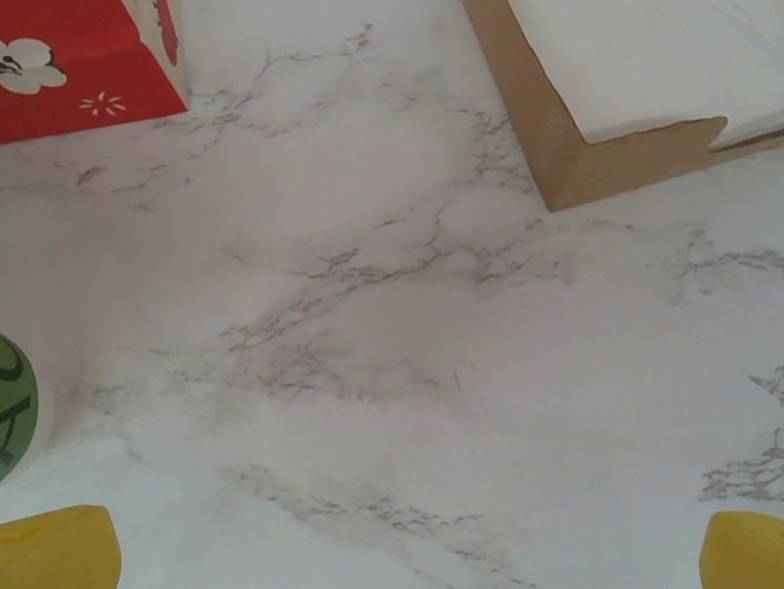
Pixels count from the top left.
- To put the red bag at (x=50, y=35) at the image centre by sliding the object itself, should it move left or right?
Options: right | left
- right
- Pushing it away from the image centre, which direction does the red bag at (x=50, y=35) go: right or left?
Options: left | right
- left
